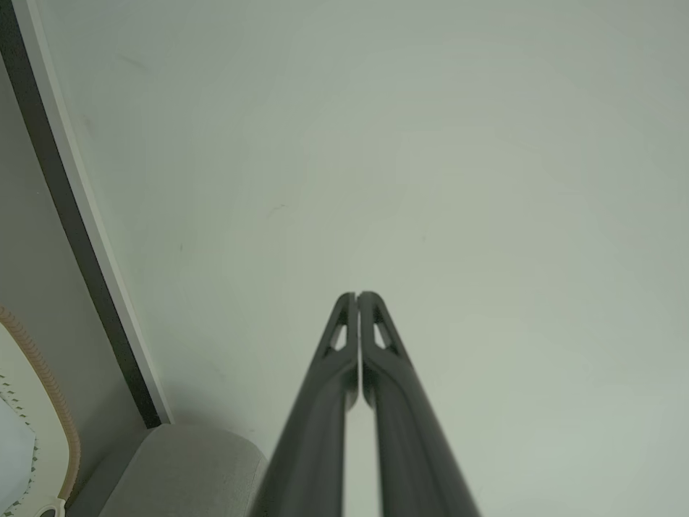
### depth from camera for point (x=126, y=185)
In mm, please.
Looks like 582 mm.

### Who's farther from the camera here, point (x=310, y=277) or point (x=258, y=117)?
Point (x=310, y=277) is further.

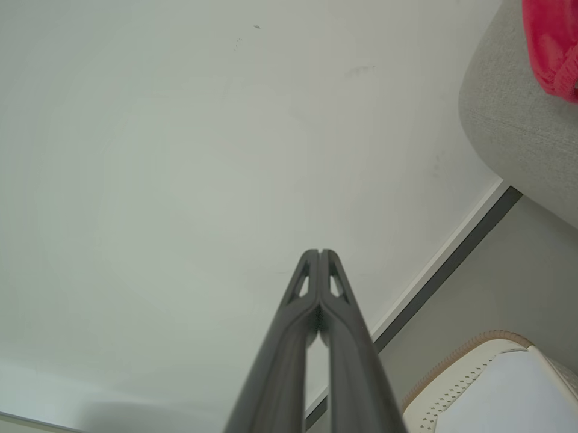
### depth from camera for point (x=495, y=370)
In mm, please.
Looks like 398 mm.

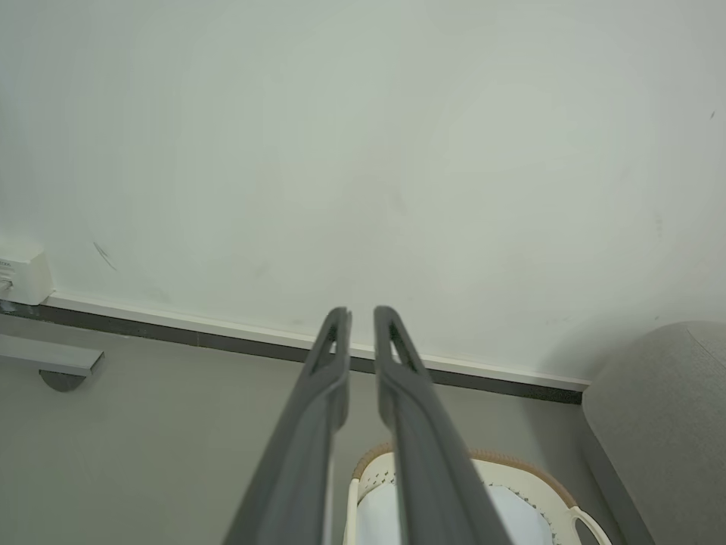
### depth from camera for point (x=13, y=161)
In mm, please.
Looks like 542 mm.

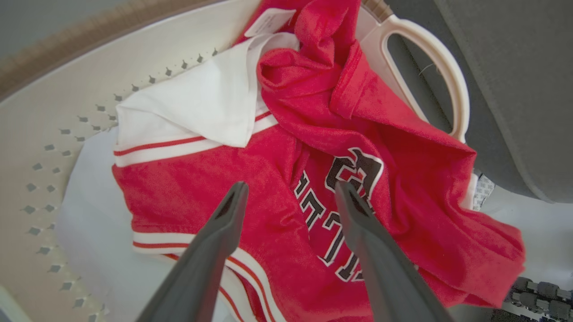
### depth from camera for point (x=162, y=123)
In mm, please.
Looks like 163 mm.

